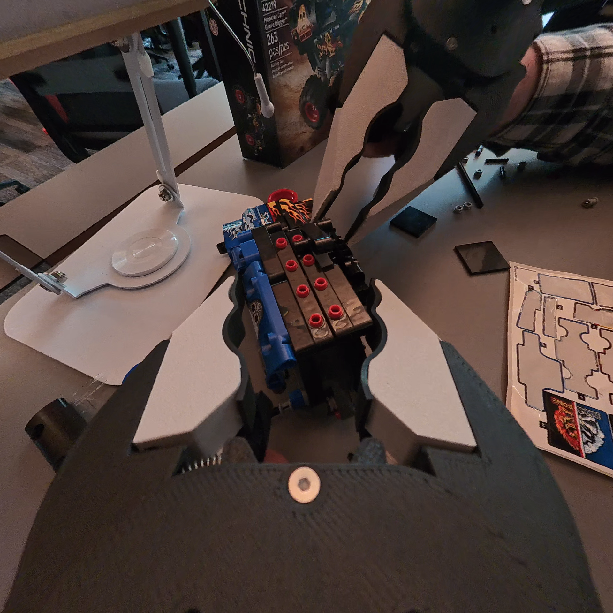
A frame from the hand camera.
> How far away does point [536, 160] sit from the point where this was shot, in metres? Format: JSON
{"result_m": 0.292}
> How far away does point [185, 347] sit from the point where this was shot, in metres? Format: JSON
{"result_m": 0.087}
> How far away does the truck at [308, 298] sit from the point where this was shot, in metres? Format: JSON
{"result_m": 0.112}
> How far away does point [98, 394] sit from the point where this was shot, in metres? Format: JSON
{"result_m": 0.185}
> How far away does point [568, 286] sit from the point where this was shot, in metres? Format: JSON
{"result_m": 0.199}
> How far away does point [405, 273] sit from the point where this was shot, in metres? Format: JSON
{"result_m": 0.221}
